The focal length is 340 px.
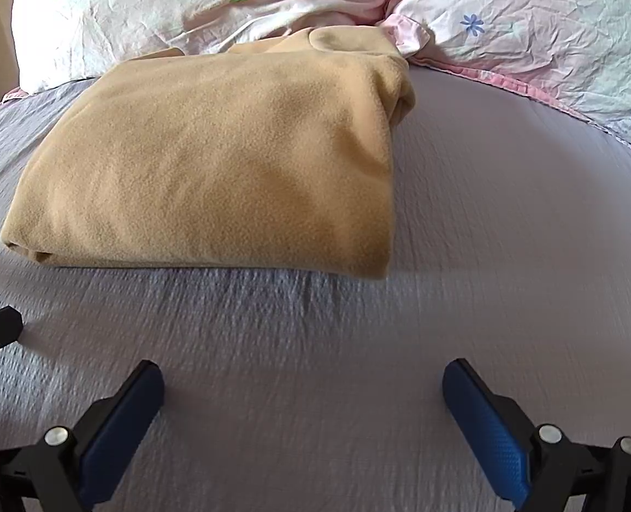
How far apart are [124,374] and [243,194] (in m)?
0.084

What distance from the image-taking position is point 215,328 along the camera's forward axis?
126mm

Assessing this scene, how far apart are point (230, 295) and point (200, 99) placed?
0.300ft

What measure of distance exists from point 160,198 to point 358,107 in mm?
81

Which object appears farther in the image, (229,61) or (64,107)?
(64,107)

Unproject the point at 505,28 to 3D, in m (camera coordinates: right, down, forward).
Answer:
(0.198, -0.239, 0.247)

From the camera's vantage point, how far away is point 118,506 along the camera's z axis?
0.254ft

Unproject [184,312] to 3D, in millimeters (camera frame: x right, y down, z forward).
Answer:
(-54, 23, 129)

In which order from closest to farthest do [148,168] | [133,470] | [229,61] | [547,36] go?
[133,470] < [148,168] < [229,61] < [547,36]

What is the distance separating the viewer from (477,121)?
9.75 inches

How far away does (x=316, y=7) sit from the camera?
0.884 feet

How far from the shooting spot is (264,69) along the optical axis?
0.147 meters

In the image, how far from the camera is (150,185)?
110mm

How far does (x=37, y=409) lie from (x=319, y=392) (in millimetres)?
122

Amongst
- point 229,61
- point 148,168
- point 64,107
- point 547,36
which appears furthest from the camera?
point 64,107

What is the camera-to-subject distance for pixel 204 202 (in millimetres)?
106

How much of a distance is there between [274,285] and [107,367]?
0.079 m

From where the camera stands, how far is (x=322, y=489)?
0.090 metres

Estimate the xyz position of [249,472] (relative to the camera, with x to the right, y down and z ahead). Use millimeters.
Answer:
(-21, 71, 92)

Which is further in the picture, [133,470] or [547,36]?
[547,36]

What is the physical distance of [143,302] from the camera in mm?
131

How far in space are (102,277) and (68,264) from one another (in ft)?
0.081
